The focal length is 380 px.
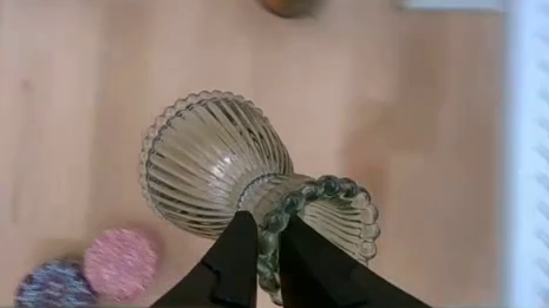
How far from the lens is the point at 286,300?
0.301 ft

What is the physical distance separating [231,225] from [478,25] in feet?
1.281

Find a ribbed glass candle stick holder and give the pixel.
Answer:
(207, 177)

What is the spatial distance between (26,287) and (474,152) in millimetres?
422

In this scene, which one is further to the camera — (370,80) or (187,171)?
(370,80)

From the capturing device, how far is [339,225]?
0.120 metres

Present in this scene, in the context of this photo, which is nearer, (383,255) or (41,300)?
(41,300)

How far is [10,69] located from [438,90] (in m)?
0.400

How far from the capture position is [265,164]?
139mm

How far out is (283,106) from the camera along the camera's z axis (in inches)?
14.36

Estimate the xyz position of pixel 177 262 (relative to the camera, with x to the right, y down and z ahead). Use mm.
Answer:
(-90, 101, 347)

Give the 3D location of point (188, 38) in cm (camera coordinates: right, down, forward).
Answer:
(-8.0, -10.7, 35.2)

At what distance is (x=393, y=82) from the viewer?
38.1 centimetres

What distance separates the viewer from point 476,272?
0.392m

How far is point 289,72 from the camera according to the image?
366 mm

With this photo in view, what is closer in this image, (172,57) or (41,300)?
(41,300)

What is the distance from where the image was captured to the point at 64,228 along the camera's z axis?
331 mm

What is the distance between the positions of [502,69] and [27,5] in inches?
17.76
